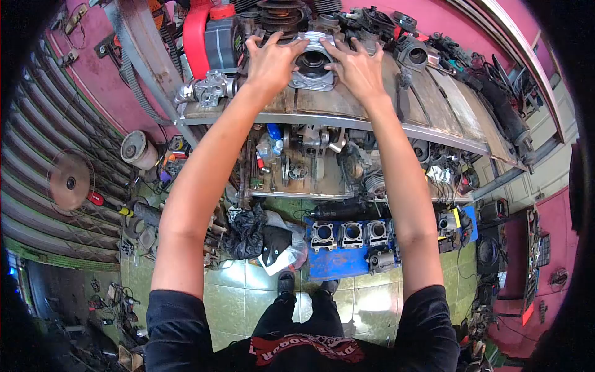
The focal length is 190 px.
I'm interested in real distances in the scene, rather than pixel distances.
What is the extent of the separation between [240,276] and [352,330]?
3.083ft

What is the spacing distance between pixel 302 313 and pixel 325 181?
958 mm

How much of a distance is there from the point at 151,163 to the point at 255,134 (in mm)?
1147

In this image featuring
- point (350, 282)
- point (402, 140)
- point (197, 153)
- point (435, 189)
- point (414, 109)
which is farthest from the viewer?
point (350, 282)

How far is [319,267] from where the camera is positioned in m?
0.822

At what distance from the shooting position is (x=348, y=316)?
1.128 m

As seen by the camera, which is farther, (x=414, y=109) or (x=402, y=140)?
(x=414, y=109)

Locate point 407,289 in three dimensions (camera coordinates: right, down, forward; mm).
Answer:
(173, 154, 218)

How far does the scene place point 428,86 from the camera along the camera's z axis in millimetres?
466

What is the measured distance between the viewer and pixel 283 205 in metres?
1.422

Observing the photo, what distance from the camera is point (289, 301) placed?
0.924 metres

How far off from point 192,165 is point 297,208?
3.933 ft

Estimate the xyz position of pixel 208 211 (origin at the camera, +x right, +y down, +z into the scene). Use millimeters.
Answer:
(-122, 35, 256)

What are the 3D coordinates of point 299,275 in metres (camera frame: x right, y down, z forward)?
(0.051, 0.633, 1.267)

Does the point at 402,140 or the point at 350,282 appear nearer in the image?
the point at 402,140

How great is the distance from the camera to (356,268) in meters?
0.814

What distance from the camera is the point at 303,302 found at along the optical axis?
1181mm

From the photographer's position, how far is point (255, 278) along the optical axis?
1.253 metres

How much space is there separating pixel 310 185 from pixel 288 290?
0.723 meters

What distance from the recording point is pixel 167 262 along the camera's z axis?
0.612 ft

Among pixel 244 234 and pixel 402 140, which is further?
pixel 244 234

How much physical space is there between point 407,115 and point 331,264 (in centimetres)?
71.2

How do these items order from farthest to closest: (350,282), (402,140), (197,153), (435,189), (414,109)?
(350,282), (435,189), (414,109), (402,140), (197,153)
